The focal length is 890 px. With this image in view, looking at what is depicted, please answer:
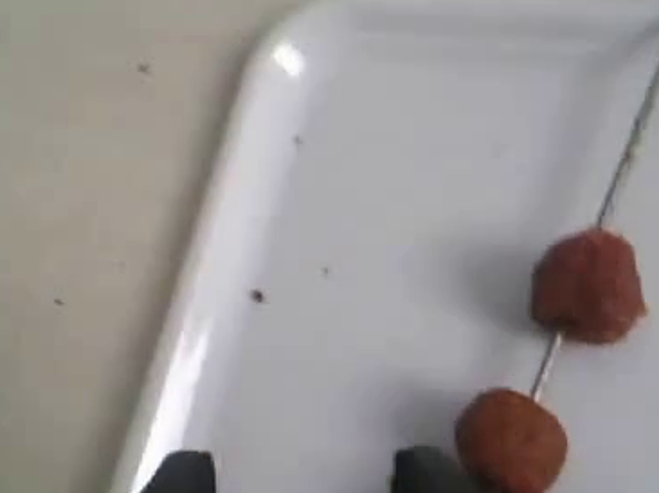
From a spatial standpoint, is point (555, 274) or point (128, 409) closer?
point (555, 274)

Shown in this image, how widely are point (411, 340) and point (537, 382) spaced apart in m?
0.034

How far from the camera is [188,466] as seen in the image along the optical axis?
0.355 ft

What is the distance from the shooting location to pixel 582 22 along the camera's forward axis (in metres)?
0.246

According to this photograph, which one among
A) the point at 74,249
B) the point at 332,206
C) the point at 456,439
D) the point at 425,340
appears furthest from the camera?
the point at 74,249

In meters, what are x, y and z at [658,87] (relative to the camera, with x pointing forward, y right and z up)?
(0.234, 0.084, 0.041)

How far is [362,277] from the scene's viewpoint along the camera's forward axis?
243mm

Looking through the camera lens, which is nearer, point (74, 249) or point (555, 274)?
point (555, 274)

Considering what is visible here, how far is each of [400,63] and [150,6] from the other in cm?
9.6

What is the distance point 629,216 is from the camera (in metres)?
0.226

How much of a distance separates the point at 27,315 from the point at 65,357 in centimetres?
2.1

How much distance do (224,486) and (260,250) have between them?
0.219ft

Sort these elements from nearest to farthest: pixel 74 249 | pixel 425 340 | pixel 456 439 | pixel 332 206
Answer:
1. pixel 456 439
2. pixel 425 340
3. pixel 332 206
4. pixel 74 249

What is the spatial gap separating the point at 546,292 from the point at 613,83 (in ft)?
0.204

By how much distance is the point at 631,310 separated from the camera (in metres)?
0.207

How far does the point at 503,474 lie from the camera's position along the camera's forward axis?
0.649ft

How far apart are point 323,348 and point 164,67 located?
113mm

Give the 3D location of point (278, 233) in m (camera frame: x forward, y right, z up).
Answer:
(0.256, -0.015, 0.004)

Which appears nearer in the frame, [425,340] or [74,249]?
[425,340]

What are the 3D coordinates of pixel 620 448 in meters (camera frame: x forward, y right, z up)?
(0.210, 0.068, -0.047)

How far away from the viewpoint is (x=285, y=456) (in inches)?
9.21

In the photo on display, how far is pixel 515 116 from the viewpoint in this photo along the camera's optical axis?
24.4 centimetres

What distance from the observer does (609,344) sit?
215mm
